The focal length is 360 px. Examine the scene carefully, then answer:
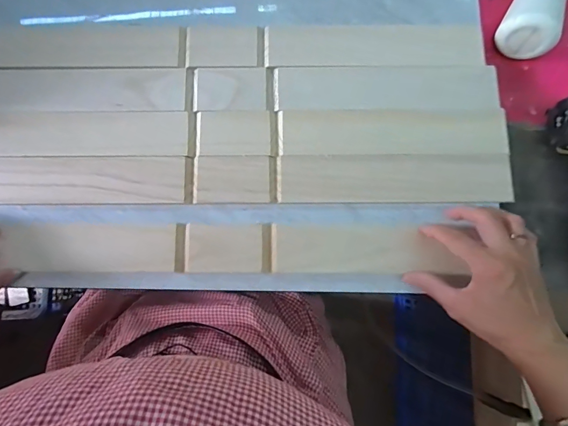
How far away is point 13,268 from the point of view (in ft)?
1.278

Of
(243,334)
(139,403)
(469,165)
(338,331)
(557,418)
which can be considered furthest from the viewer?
(338,331)

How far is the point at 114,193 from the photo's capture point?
41.5cm

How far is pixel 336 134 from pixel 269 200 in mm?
120

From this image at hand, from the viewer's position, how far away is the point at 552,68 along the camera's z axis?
0.506 m

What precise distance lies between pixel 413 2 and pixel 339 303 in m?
0.768

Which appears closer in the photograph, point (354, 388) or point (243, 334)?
point (243, 334)

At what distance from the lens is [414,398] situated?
0.951 meters

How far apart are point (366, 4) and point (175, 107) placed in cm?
28.4

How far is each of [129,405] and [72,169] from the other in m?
0.319

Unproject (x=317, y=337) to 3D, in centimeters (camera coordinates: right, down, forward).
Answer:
(4.0, 15.6, 46.5)

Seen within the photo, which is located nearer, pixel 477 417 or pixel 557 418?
pixel 557 418

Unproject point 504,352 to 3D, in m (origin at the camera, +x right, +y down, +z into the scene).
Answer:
(0.198, 0.125, 0.350)

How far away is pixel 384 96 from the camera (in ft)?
1.547

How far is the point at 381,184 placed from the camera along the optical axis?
1.442 ft

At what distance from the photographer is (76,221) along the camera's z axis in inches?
16.26

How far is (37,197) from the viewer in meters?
0.409

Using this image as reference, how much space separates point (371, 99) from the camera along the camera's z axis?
0.470 m

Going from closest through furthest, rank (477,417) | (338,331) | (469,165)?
(469,165), (477,417), (338,331)

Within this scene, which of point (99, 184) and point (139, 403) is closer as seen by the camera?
point (139, 403)

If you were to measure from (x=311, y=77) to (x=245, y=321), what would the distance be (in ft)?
1.017

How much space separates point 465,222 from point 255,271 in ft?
0.765

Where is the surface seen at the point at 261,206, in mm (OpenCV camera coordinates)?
(-27, -7, 426)
